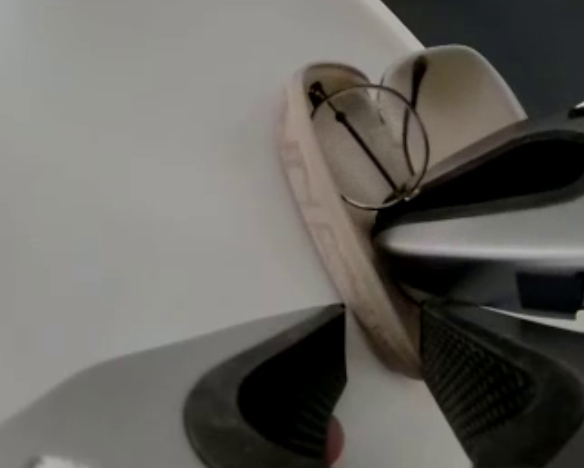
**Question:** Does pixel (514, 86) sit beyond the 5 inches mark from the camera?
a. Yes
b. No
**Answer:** a.

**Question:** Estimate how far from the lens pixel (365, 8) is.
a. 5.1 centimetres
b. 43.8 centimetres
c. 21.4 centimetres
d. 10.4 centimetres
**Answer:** c.

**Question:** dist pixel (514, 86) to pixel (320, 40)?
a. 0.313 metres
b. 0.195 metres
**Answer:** a.

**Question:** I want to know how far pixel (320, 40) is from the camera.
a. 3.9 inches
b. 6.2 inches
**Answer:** b.

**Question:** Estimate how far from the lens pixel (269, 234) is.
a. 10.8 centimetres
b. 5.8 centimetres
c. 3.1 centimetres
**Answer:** a.

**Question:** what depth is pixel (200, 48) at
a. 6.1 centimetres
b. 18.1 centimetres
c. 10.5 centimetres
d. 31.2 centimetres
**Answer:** c.

